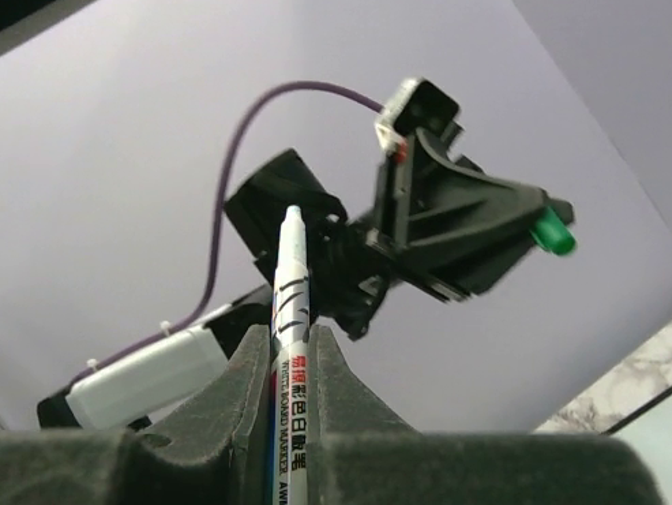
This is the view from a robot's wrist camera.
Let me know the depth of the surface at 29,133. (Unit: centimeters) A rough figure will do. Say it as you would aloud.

Seventy-five centimetres.

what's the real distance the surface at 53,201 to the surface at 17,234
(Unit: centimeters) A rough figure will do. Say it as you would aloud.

Seven centimetres.

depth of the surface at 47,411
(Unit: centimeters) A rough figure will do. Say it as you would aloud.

Forty-seven centimetres.

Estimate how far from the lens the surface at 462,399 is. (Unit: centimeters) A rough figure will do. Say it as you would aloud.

Eighty-four centimetres.

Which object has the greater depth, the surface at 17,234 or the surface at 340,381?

The surface at 17,234.

